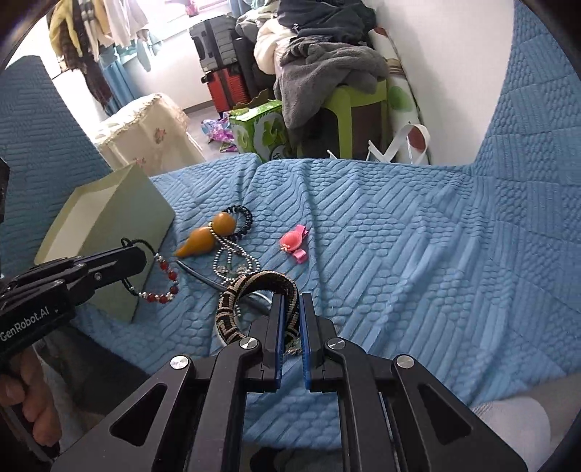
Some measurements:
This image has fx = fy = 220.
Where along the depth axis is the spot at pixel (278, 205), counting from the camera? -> 27.7 cm
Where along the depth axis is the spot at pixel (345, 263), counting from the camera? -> 22.1 cm
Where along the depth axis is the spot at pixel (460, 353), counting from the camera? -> 14.6 cm
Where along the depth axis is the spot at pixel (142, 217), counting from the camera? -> 23.8 cm
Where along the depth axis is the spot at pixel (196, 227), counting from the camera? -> 28.2 cm
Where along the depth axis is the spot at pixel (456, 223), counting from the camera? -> 22.7 cm
